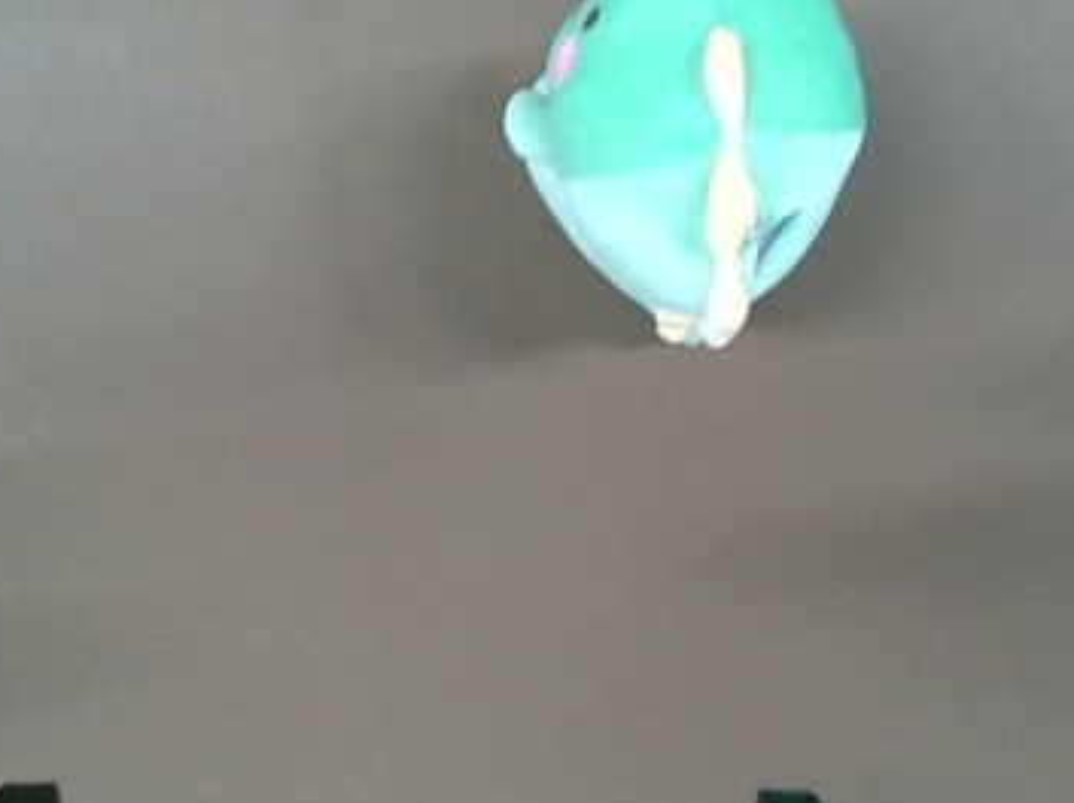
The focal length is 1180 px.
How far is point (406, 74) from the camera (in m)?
0.529
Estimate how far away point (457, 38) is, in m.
0.525
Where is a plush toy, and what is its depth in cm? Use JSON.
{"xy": [698, 129], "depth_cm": 35.4}
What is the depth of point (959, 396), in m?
0.548
